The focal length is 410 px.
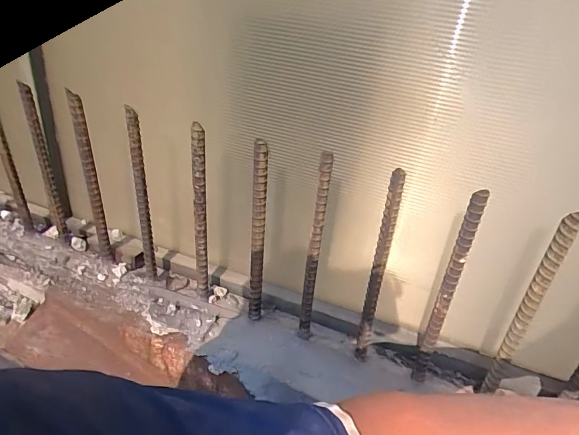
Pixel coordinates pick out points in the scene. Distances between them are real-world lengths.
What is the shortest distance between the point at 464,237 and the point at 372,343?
0.288m

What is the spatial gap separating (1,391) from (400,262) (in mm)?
637

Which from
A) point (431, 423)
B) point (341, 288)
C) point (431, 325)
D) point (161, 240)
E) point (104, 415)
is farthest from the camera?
point (161, 240)

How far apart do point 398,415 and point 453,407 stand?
4.5 centimetres

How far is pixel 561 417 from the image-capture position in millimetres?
319

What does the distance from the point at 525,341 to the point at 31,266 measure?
2.929ft

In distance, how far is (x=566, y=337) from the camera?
639 mm

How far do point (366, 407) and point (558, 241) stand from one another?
1.106 feet

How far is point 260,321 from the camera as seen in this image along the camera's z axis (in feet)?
2.410

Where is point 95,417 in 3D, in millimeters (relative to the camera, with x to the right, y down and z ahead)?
(-95, 98, 202)

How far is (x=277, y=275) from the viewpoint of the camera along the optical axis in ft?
2.585

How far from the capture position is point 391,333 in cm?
72.2

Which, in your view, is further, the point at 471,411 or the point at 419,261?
the point at 419,261

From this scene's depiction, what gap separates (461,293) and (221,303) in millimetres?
426

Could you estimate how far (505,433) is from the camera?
30.2 cm

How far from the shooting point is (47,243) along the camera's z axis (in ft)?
2.747

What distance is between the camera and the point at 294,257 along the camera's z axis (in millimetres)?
759

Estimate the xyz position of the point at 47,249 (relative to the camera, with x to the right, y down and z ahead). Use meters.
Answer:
(-0.482, 0.063, 0.821)

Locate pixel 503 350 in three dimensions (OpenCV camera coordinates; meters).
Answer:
(0.301, 0.188, 0.582)

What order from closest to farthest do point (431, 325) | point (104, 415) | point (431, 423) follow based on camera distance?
point (104, 415)
point (431, 423)
point (431, 325)

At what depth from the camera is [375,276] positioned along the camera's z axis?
1.983 feet

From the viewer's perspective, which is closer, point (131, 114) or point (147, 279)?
point (131, 114)
